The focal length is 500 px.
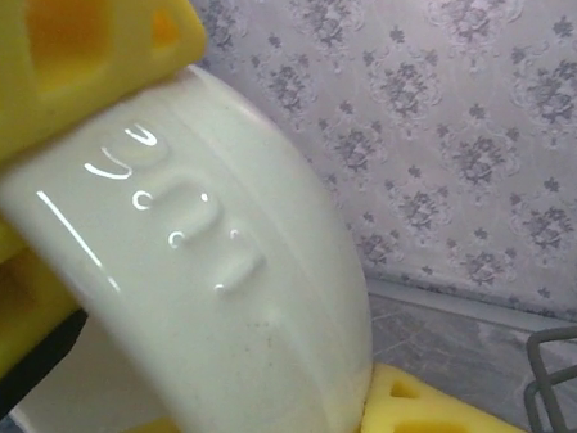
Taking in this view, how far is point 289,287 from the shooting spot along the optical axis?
0.207 ft

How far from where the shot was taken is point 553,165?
386 mm

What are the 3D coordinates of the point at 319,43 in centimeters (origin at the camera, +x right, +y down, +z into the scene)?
(2.6, -14.7, 42.3)

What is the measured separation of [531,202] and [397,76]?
15.6cm

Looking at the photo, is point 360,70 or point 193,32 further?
point 360,70

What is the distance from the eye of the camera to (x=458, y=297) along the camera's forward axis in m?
0.530

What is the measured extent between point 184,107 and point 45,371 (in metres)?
0.036

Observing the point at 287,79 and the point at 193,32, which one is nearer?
the point at 193,32

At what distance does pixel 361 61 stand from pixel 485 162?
13.4 cm

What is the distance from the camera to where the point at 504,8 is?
1.088 feet

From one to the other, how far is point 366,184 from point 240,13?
0.199 metres

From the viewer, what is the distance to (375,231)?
0.538m

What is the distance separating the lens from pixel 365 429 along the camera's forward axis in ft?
0.229

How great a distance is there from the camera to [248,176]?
65mm

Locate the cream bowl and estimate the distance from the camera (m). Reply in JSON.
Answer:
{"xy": [225, 325], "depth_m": 0.054}

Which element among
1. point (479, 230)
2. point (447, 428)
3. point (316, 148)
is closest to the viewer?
point (447, 428)

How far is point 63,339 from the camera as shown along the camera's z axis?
0.204 feet

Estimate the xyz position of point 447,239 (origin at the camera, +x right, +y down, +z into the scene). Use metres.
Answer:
(0.158, 0.023, 0.493)
